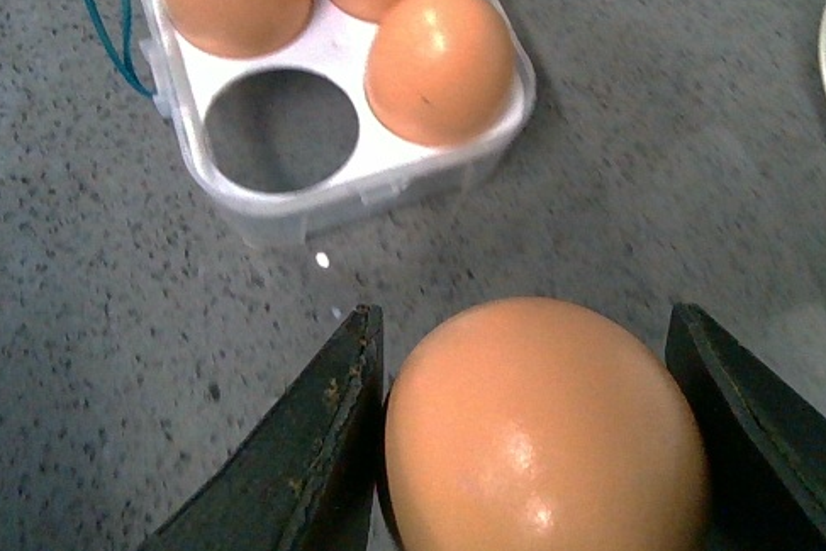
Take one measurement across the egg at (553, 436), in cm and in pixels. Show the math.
Real size ≈ 3.8 cm
Edges: (385, 436), (701, 436)
Apparent size = 701 - 385 = 316 px
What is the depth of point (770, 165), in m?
0.243
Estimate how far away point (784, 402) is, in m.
0.077
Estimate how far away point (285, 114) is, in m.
0.198
